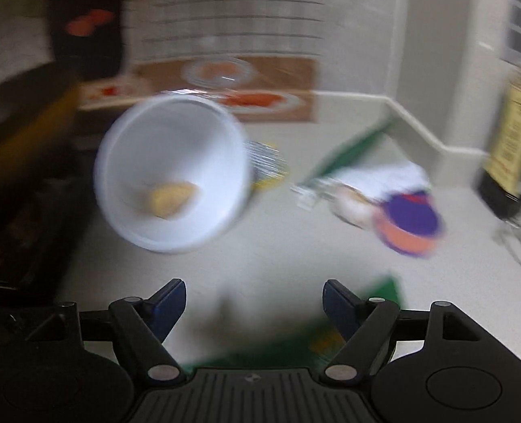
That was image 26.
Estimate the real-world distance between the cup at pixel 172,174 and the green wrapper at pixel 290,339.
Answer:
My estimate is 212 mm.
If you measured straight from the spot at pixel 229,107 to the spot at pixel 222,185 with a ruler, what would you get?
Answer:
roughly 230 mm
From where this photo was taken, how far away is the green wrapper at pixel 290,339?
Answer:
Around 225 mm.
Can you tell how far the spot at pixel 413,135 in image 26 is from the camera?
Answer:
The spot at pixel 413,135 in image 26 sits about 427 mm away.
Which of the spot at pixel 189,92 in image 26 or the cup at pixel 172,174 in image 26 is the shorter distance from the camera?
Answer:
It looks like the cup at pixel 172,174 in image 26 is nearer.
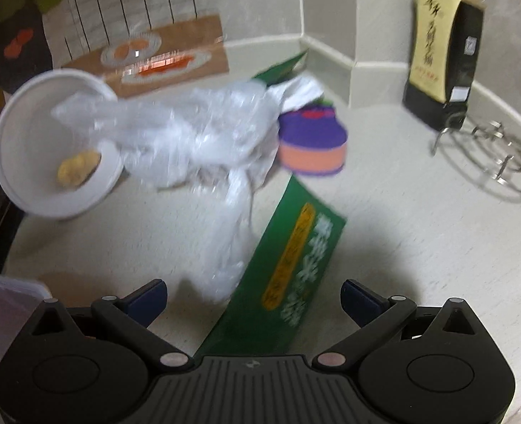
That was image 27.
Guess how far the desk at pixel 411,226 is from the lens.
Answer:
Roughly 192 mm from the viewpoint.
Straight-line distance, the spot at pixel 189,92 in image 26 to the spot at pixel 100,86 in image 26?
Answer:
About 170 mm apart.
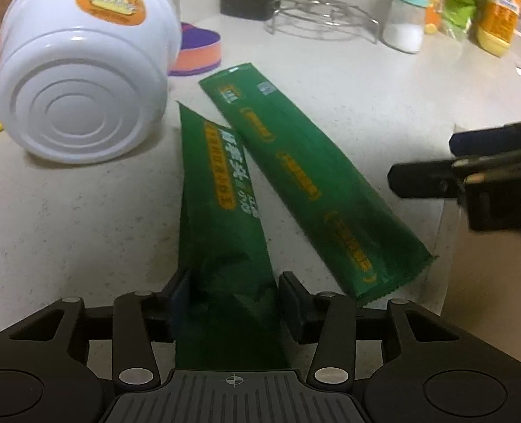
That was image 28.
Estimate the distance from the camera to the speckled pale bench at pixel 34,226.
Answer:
About 182 mm.
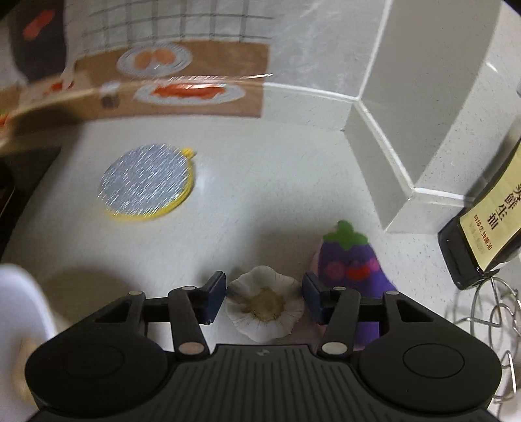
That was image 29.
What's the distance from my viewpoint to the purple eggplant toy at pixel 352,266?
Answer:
Looks like 176 mm.
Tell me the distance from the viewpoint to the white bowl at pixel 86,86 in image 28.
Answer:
158 mm from the camera.
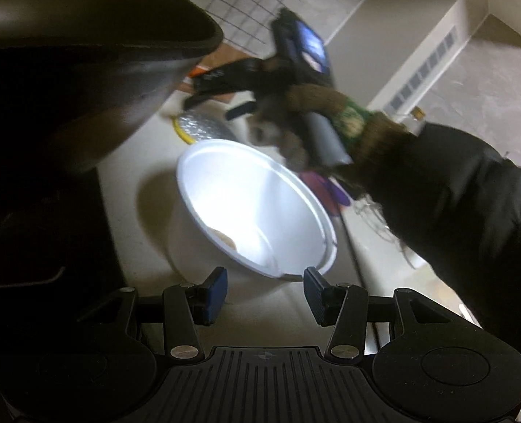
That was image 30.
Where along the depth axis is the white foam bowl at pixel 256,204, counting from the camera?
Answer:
Depth: 271 mm.
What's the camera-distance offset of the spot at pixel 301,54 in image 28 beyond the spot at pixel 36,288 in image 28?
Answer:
That's about 210 mm.
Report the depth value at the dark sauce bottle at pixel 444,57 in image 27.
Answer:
The depth is 212 mm.
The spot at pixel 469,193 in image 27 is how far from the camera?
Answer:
The depth is 208 mm.
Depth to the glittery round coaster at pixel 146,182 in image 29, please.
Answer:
Roughly 236 mm.
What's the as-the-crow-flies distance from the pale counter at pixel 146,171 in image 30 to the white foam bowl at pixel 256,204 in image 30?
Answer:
Somewhere around 120 mm.
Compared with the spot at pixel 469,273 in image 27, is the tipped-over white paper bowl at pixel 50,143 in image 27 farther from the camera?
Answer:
yes
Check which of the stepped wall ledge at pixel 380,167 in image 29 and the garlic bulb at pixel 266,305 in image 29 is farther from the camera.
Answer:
The stepped wall ledge, I'd say.
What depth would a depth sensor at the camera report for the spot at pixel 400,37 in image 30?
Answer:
It's roughly 430 mm from the lens.
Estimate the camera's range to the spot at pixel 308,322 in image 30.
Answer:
Looks like 255 mm.
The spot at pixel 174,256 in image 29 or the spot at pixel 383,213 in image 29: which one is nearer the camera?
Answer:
The nearer one is the spot at pixel 174,256 in image 29.
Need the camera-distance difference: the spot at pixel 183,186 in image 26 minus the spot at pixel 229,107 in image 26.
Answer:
Depth difference is -170 mm.
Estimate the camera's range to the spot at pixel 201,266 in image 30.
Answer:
181 mm, roughly.
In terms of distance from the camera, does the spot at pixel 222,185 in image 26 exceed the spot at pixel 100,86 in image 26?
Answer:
no
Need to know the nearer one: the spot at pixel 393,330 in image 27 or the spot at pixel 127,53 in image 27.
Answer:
The spot at pixel 393,330 in image 27 is closer to the camera.
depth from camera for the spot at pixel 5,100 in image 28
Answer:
Roughly 142 mm from the viewpoint.
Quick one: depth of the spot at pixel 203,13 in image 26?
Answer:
402 mm.
